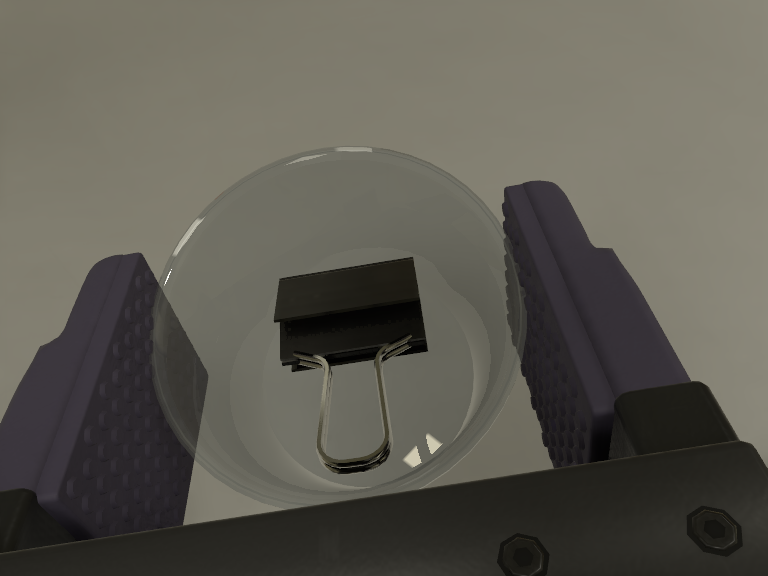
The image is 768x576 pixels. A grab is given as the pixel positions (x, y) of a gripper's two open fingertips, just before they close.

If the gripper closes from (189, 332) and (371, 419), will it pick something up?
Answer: No

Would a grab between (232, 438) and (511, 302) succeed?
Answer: Yes

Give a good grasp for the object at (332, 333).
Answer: [[252, 391], [476, 370]]

